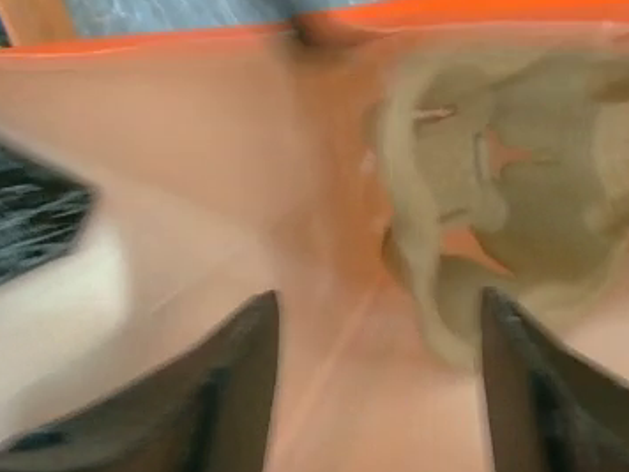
[request] How much depth separates point (85,246) from point (23,38), in meters? Use a full sentence.
[reply] Behind point (85,246), at a greater camera distance, sits point (23,38), by 0.356 m.
[request] How far off is point (234,465) from whoever took this picture, in meters? Use a full sentence.
[reply] In this image, the depth of point (234,465) is roughly 0.102 m.
[request] Please tell me the depth of point (603,455) as seen from the camera. [meters] Use a full sentence.
[reply] Point (603,455) sits 0.064 m from the camera.
[request] What's the distance between point (603,455) and point (234,465), in meters? Use a full sentence.
[reply] The distance from point (603,455) to point (234,465) is 0.056 m.
[request] Say which is nearer to the lens: point (121,200) or point (513,327). Use a full sentence.
[reply] Between point (121,200) and point (513,327), the lens is nearest to point (513,327).
